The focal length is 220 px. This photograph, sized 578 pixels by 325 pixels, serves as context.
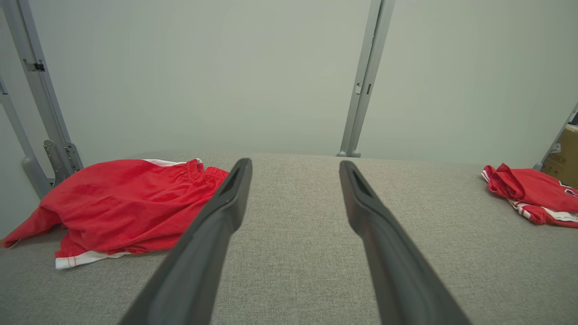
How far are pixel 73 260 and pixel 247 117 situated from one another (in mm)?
558

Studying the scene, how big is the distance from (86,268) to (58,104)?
0.602 metres

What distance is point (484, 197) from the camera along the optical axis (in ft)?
1.324

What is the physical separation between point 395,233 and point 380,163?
45.5cm

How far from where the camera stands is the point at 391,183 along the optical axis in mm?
415

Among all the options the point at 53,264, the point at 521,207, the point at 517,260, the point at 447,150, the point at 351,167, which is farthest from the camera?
the point at 447,150

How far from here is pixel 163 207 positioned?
249 mm

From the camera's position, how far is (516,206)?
1.228ft

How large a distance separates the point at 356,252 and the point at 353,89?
0.607m

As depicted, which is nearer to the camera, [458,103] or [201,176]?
[201,176]

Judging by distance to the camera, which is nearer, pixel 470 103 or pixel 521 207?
pixel 521 207

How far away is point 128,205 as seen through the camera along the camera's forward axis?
24.1 centimetres

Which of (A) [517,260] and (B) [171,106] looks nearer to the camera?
(A) [517,260]

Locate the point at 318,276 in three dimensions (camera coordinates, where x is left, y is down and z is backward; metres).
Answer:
(-0.033, 0.135, -0.243)

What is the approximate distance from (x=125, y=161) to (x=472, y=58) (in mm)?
981

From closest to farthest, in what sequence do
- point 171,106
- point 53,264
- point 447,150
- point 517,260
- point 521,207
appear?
1. point 53,264
2. point 517,260
3. point 521,207
4. point 171,106
5. point 447,150

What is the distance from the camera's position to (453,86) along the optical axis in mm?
728

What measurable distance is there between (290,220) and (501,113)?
37.00 inches

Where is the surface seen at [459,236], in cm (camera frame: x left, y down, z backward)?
(-24.8, 11.7, -30.9)

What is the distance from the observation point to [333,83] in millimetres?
726

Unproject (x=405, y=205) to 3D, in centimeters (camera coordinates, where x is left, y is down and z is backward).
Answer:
(-19.5, 8.3, -36.1)

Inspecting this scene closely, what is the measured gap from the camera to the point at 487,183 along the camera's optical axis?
45.7 centimetres

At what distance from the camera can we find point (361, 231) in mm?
82
